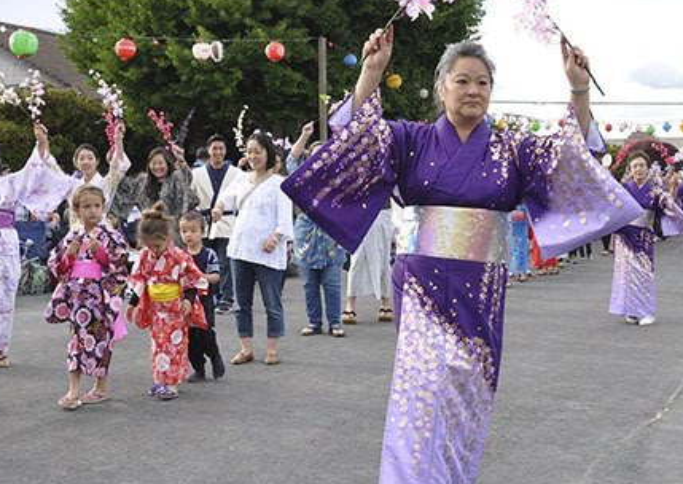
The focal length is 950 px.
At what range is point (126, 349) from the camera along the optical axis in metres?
7.69

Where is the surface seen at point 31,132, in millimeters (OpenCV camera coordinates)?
(-6488, -2282, 19626)

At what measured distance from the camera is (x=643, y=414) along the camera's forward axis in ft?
18.4

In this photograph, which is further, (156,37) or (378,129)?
(156,37)

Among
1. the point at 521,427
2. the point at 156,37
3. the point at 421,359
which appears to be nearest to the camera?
the point at 421,359

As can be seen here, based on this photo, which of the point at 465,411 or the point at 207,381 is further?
the point at 207,381

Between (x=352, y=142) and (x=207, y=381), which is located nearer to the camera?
(x=352, y=142)

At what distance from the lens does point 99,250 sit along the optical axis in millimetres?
5857

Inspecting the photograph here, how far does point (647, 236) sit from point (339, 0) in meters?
12.2

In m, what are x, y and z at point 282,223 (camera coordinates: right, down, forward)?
(-0.45, -0.14, 7.19)

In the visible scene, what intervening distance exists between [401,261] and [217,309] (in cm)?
677

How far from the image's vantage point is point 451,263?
3519mm

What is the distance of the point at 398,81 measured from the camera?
20230mm

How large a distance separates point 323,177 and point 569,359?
434cm

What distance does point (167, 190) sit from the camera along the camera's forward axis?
853 cm

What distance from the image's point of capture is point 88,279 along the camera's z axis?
5.85 meters

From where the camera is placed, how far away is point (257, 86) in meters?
21.5

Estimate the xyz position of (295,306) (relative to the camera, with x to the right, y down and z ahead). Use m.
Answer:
(-0.51, 0.71, 10.50)

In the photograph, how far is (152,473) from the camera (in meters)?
4.32

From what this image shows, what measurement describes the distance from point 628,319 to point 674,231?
4.80 feet

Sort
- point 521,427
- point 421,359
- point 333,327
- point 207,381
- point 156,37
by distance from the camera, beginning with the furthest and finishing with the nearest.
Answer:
1. point 156,37
2. point 333,327
3. point 207,381
4. point 521,427
5. point 421,359

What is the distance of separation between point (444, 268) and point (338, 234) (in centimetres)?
46

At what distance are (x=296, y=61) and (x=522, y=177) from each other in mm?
17688
